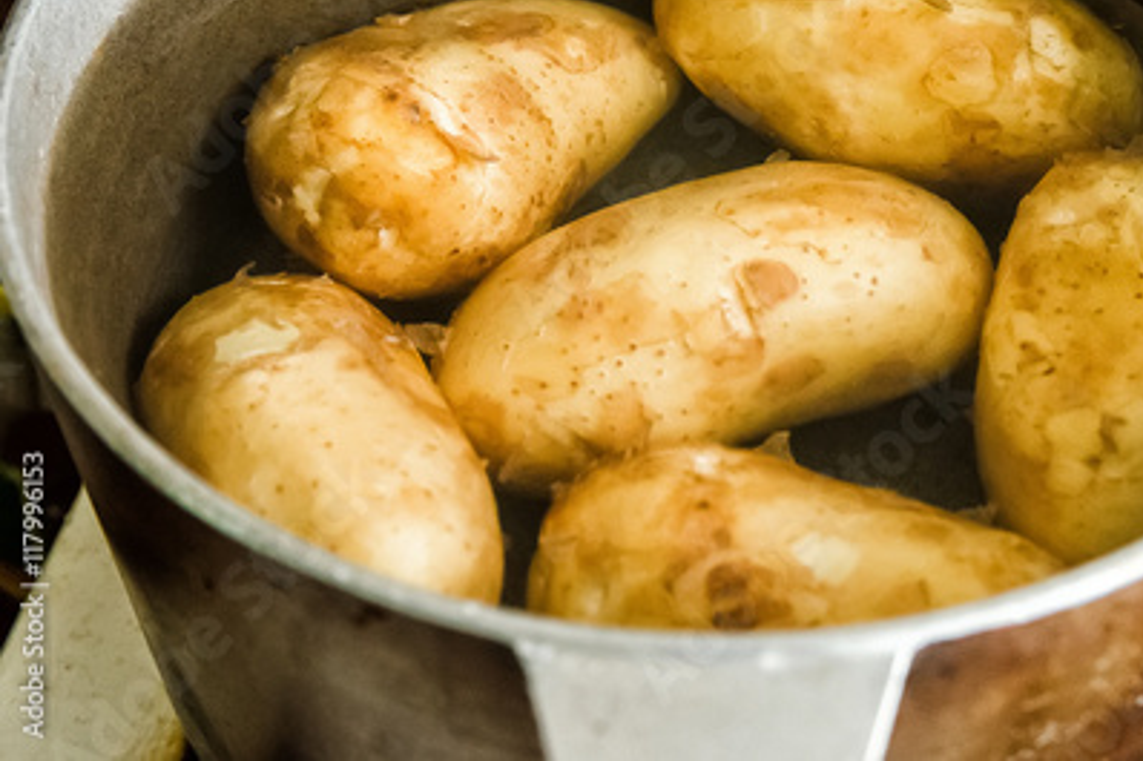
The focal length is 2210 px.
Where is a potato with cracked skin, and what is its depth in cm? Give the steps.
Location: (713, 317)
Opposite edges: (443, 386), (983, 248)
Size in pixels = sqrt((983 - 443)**2 + (386 - 248)**2) = 557 px
Actual size ~ 9.0 cm
Distance = focal length * actual size / size in pixels = 2210 * 9.0 / 557 = 35.7 cm
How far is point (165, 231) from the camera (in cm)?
37.0
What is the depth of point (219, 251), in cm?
37.7
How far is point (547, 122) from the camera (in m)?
0.380
